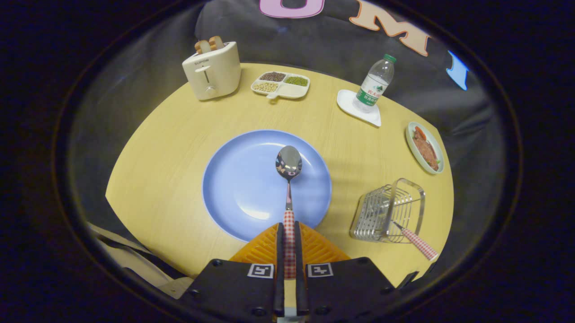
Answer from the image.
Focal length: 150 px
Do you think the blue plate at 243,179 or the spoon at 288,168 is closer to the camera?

spoon

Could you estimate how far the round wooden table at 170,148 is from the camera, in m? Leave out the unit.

0.265

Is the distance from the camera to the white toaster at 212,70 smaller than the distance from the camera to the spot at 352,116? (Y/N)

Y

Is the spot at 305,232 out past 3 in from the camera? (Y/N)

Y

